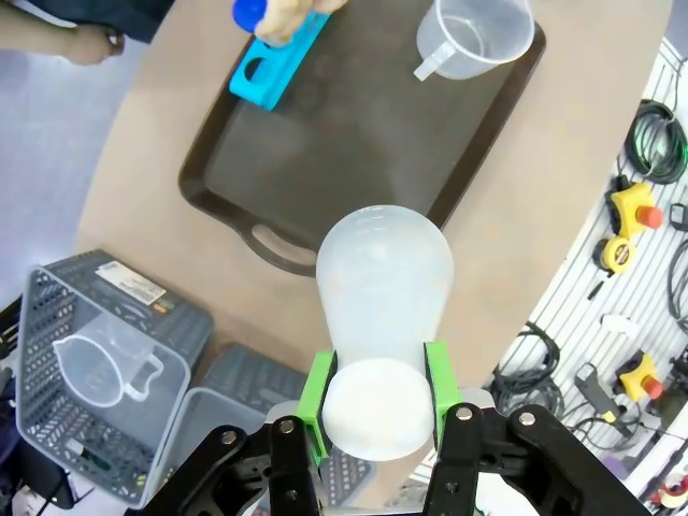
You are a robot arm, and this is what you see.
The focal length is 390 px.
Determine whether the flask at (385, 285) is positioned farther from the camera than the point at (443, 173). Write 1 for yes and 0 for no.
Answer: 0
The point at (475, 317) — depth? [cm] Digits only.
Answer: 48.7
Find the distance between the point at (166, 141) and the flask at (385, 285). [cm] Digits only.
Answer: 37.2
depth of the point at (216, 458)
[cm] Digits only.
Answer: 9.1
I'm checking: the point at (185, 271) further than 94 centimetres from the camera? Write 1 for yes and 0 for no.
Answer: 0
